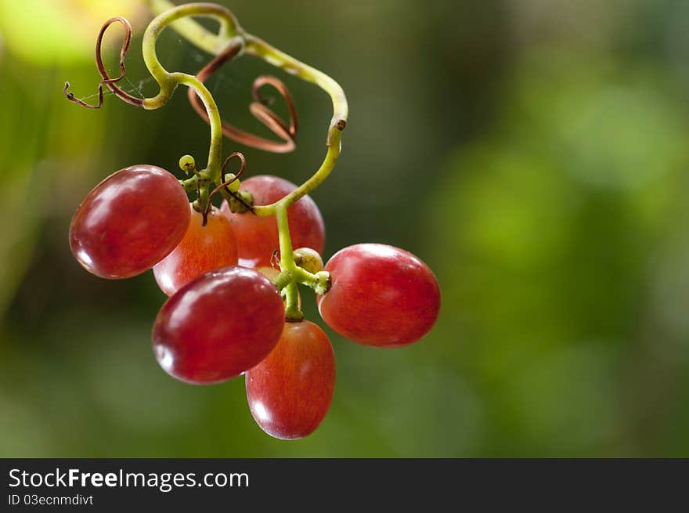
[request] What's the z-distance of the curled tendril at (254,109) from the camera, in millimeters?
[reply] 262 millimeters
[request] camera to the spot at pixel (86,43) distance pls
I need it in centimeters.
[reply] 34 centimeters
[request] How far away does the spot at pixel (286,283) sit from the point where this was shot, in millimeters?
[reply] 206 millimeters
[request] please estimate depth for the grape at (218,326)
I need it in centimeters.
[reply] 19 centimeters
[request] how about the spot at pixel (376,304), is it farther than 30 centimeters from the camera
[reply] No
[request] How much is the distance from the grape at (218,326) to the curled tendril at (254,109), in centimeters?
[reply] 9 centimeters
